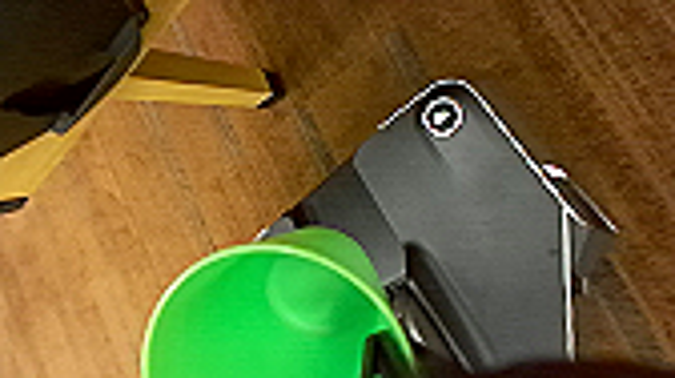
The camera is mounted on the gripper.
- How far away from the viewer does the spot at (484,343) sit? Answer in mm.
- Approximately 495 mm.
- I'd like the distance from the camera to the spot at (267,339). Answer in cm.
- The spot at (267,339) sits about 16.6 cm away.
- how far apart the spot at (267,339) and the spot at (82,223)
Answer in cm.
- They're about 185.1 cm apart.
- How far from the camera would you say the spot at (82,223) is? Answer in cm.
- 164.1 cm.
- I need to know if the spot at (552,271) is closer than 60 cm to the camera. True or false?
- true
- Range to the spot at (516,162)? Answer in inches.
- About 18.3 in.
